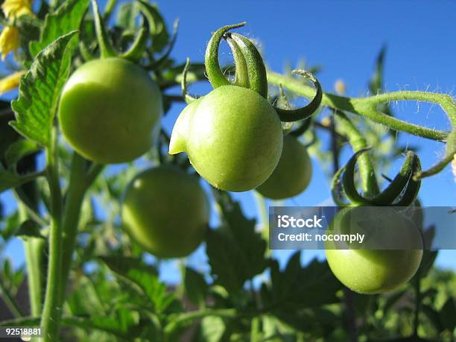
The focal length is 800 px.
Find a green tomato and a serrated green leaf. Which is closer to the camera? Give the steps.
Green tomato: at (230, 138), depth: about 26.1 cm
Serrated green leaf: at (42, 91), depth: about 32.5 cm
Comparison: 26.1 < 32.5
Closer: green tomato
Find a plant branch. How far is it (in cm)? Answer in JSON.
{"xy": [373, 103], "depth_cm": 30.5}
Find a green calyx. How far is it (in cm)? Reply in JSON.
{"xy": [252, 71], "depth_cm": 27.5}
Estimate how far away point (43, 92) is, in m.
0.326
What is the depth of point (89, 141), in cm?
33.9
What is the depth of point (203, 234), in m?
0.435
